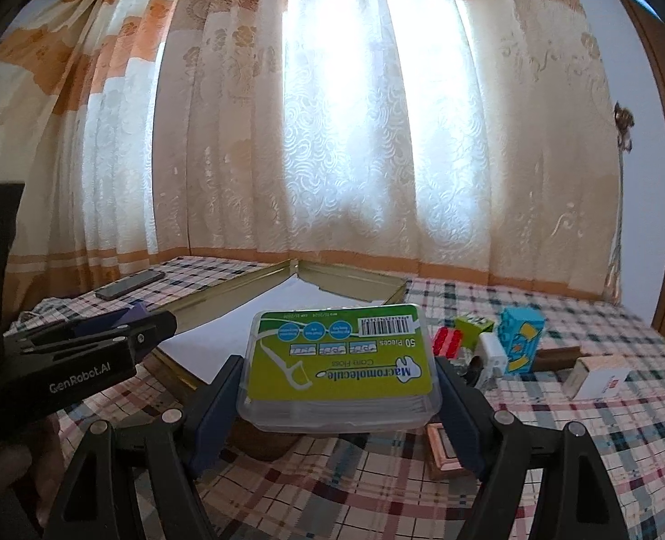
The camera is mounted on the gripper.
Compared with the spot at 328,490, is the spot at 321,274 farther from the camera? Format: JSON
Answer:
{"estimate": true}
What's nearer the camera in this picture, the spot at 226,93 or the spot at 233,316? Format: JSON
Answer:
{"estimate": "spot at 233,316"}
How far from the spot at 328,490 is the spot at 321,274 in centimeters? Format: JSON
Answer:
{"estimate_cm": 34.1}
What is the distance between the camera and the spot at 329,157 in centimeters? Format: JSON
Answer:
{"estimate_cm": 55.7}
what is distance of the spot at 445,242 to the camera
Answer in centimeters. Format: JSON
Answer:
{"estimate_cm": 51.0}
Tell me the distance between the camera and the spot at 365,352. Answer in centimeters. Format: JSON
Answer:
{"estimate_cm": 10.4}
Using depth, how far is the spot at 329,157 from the spot at 445,242 in centimeters? Format: JSON
Answer:
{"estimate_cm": 29.4}
